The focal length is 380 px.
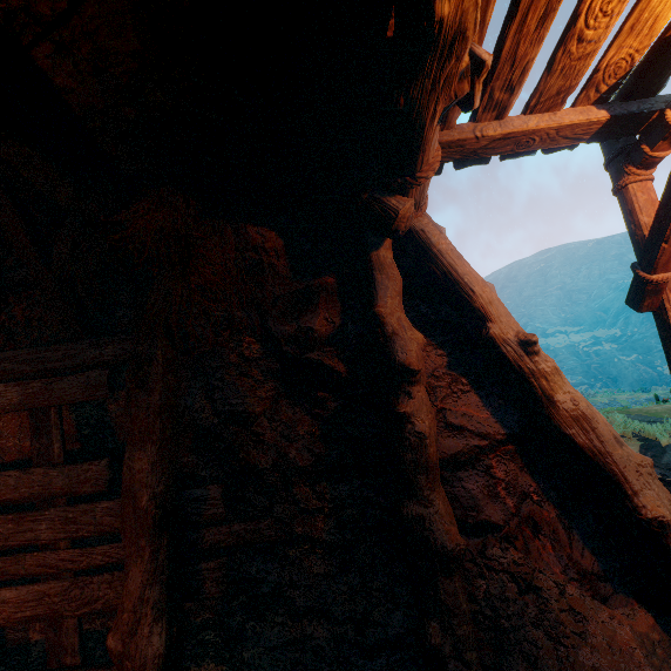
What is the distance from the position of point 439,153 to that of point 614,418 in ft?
17.5

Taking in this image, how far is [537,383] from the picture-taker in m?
2.95

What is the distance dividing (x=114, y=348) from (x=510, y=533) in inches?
139

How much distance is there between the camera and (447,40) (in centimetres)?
200

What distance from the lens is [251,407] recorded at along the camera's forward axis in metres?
3.39

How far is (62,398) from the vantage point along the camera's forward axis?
119 inches

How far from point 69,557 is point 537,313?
7907 cm

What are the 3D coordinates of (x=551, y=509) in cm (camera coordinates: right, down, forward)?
(173, 140, 296)

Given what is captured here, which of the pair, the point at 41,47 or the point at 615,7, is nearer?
the point at 41,47

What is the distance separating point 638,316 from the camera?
50813 mm

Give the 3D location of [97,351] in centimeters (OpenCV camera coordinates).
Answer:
(-197, 14, 313)

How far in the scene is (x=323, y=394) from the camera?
331 centimetres

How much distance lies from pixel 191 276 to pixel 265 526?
186 cm

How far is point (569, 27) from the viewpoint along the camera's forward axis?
260 cm

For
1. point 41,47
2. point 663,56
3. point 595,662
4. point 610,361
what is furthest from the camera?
point 610,361

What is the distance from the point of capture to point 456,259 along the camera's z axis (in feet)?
10.8

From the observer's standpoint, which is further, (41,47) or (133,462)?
(133,462)

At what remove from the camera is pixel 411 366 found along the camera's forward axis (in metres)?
2.93

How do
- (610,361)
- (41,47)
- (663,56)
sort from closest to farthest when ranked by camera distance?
(41,47), (663,56), (610,361)

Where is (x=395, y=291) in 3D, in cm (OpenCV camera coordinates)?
(53, -38, 329)

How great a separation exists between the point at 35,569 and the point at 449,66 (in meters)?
4.28

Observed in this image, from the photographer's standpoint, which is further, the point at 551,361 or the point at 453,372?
the point at 453,372

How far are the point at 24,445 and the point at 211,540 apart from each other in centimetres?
200
